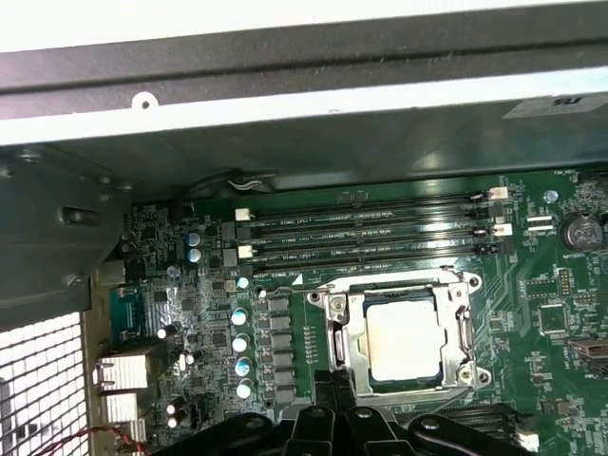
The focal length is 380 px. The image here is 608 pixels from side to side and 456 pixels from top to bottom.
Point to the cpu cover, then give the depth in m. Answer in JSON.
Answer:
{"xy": [394, 288], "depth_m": 0.219}

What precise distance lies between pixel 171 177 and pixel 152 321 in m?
0.094

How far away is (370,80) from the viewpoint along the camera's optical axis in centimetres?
7.5

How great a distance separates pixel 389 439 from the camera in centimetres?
9.4

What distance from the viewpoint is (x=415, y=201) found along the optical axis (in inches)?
8.74

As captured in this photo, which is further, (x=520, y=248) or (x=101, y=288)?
(x=520, y=248)

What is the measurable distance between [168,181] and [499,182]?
188 millimetres

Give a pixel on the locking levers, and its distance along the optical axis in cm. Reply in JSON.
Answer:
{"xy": [332, 334], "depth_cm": 21.6}

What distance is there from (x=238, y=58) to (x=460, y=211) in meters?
0.182

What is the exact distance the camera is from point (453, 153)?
0.172m

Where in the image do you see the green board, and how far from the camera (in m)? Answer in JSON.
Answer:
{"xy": [532, 286], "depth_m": 0.222}

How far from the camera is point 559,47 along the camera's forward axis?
2.96 inches

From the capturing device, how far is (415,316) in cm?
21.2

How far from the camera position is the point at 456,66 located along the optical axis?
0.075 m

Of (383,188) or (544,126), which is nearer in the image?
(544,126)

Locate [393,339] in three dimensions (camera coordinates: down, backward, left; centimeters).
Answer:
(6.0, -21.2, -5.1)

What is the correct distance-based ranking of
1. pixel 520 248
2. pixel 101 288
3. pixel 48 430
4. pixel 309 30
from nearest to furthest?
pixel 309 30 < pixel 48 430 < pixel 101 288 < pixel 520 248

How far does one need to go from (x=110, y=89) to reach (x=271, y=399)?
0.629 feet

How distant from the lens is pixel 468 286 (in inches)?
8.70

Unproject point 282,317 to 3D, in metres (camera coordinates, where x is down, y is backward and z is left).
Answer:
(0.048, -0.214, 0.012)
